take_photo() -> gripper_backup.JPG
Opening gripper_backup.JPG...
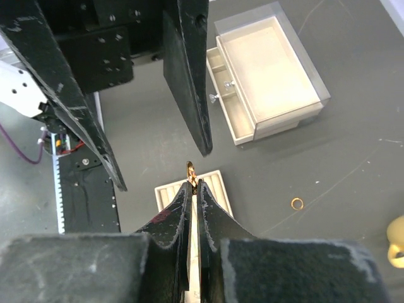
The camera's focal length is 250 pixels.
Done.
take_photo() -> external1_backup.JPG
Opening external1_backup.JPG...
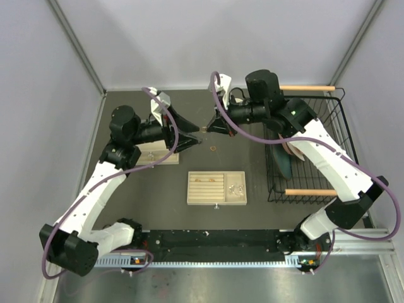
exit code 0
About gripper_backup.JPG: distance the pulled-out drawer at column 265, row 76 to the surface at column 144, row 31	39.5 cm
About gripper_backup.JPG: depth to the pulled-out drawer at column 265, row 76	50.6 cm
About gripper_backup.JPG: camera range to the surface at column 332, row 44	56.0 cm
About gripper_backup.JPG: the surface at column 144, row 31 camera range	15.7 cm
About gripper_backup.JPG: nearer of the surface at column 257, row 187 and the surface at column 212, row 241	The surface at column 212, row 241
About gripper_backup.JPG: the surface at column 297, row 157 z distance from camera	49.6 cm
